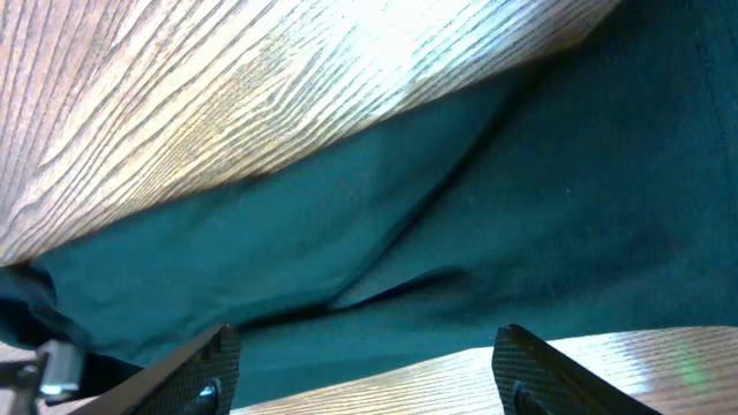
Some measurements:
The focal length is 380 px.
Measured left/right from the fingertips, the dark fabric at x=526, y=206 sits 70 mm right.
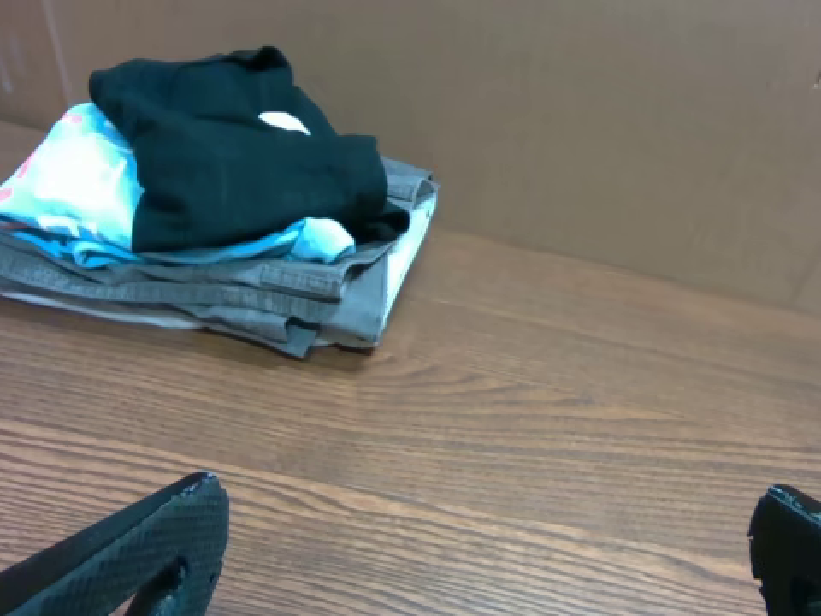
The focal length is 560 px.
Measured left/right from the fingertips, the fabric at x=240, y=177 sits 149 mm left.
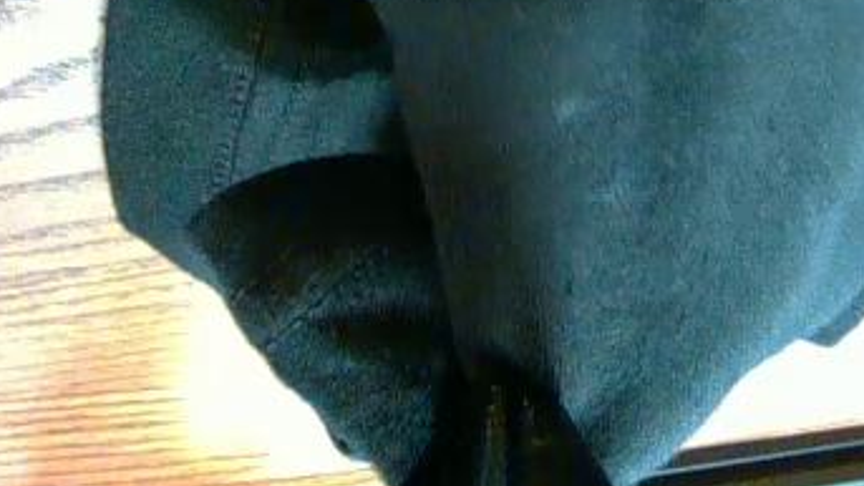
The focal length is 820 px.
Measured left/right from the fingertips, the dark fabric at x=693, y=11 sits 27 mm right.
